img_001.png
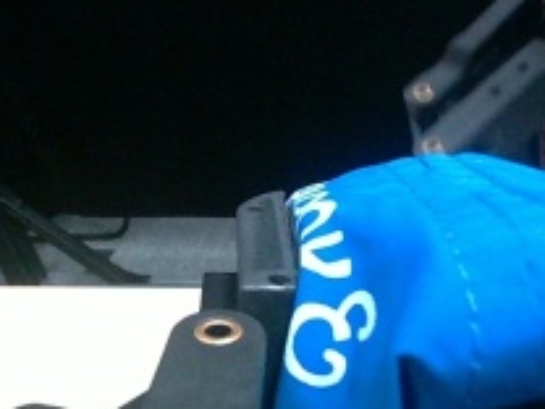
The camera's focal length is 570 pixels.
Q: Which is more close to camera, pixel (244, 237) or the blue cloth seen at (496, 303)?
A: The blue cloth seen at (496, 303) is nearer the lens.
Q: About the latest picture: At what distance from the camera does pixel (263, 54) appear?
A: That's 1378 mm.
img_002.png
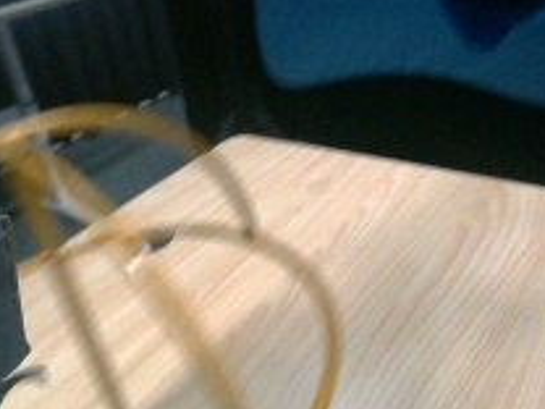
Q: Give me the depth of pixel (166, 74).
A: 2768 mm or so.
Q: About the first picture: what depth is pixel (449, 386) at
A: About 61 mm.
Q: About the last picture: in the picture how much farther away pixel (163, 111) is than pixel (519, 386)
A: Approximately 2270 mm.
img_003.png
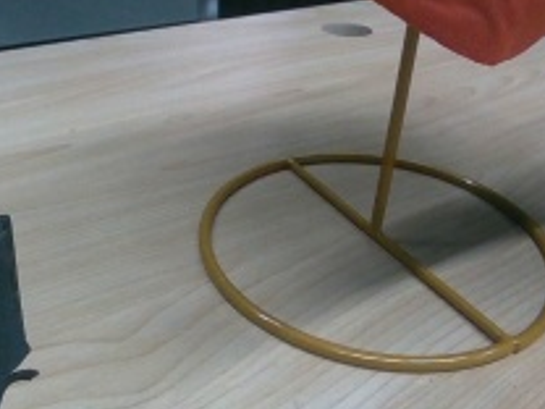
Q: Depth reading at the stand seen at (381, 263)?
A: The stand seen at (381, 263) sits about 249 mm away.
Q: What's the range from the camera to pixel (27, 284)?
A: Estimated at 224 mm.
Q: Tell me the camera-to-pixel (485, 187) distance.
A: 306 mm, roughly.
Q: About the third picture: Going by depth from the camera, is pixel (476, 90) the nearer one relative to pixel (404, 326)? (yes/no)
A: no
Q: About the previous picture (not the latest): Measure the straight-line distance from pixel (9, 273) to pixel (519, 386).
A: Roughly 367 mm.
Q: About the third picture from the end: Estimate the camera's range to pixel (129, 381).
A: About 419 mm.
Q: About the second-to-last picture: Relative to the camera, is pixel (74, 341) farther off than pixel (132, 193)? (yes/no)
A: no
